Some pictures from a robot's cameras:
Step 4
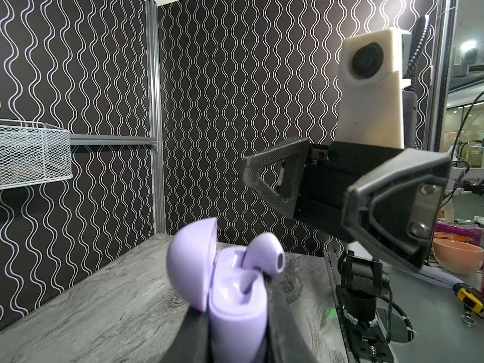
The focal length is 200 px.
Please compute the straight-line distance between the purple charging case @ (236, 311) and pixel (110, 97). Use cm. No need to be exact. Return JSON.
{"result_cm": 86}
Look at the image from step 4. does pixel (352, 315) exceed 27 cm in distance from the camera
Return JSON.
{"result": true}
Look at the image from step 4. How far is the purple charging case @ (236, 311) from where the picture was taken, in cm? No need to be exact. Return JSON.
{"result_cm": 7}
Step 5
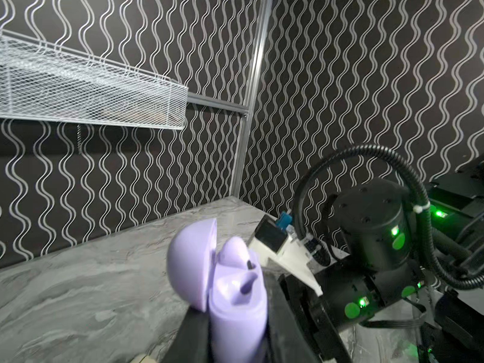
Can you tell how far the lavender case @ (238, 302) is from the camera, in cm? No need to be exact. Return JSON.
{"result_cm": 7}
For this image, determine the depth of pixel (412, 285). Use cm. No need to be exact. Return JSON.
{"result_cm": 21}
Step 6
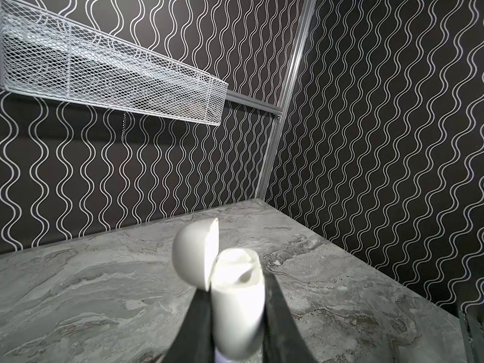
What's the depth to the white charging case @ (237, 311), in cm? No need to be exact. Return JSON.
{"result_cm": 7}
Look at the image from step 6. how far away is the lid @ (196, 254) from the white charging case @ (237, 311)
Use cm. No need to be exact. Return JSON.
{"result_cm": 2}
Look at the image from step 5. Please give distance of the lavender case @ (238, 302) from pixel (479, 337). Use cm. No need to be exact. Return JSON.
{"result_cm": 50}
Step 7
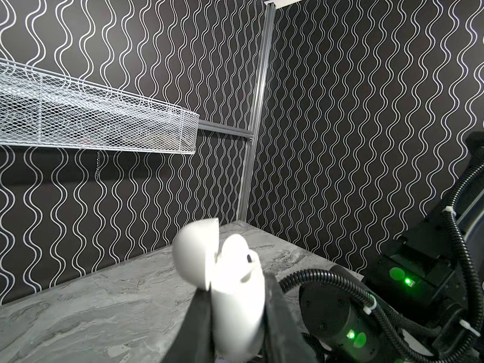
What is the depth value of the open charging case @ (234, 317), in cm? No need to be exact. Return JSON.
{"result_cm": 7}
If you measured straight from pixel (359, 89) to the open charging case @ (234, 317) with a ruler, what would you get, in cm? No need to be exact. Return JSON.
{"result_cm": 83}
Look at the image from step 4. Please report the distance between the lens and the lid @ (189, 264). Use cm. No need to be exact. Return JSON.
{"result_cm": 7}
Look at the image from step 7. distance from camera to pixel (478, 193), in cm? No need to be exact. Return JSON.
{"result_cm": 25}
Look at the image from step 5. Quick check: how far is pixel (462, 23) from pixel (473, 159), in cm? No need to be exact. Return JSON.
{"result_cm": 33}
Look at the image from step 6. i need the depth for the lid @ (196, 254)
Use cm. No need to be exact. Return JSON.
{"result_cm": 8}
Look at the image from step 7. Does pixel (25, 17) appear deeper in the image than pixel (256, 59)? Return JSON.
{"result": false}
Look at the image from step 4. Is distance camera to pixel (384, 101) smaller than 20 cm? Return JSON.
{"result": true}
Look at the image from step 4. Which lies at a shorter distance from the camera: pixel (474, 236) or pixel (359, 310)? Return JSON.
{"result": "pixel (359, 310)"}
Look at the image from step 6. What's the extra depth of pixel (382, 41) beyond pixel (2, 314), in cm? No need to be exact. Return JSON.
{"result_cm": 33}
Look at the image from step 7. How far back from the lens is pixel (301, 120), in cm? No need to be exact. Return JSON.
{"result_cm": 85}
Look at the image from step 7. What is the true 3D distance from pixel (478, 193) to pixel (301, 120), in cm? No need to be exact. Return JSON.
{"result_cm": 65}
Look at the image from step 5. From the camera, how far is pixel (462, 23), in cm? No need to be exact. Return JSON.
{"result_cm": 51}
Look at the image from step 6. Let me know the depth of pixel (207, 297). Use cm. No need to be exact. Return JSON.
{"result_cm": 8}
